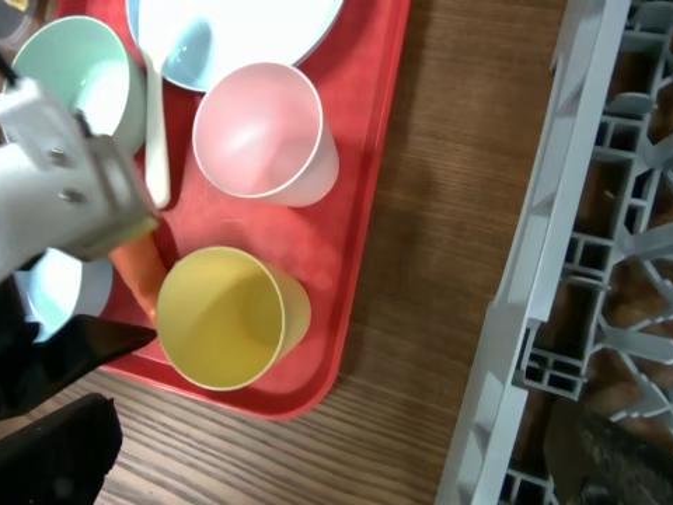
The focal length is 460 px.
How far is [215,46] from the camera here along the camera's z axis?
0.352 m

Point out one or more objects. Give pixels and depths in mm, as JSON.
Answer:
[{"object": "pink cup", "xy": [258, 133], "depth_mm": 294}]

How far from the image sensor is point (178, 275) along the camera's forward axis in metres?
0.249

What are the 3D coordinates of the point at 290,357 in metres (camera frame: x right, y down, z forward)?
(-0.032, 0.072, 0.315)

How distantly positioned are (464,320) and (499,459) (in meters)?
0.116

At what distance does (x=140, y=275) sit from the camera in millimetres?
318

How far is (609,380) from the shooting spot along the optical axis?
26.4cm

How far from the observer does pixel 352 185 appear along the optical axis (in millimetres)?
317

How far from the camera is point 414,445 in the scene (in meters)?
0.293

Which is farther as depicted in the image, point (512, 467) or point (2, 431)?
point (2, 431)

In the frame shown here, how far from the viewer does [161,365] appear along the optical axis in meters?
0.337

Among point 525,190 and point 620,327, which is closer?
point 620,327

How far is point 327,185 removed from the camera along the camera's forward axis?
30.6 cm

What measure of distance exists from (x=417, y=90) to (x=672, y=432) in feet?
0.831

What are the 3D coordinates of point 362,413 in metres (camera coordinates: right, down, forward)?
(0.017, 0.107, 0.303)

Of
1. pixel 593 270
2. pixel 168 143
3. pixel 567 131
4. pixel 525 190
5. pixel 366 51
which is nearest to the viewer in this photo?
pixel 567 131

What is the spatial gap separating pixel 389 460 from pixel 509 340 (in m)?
0.140

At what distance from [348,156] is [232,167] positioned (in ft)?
0.275
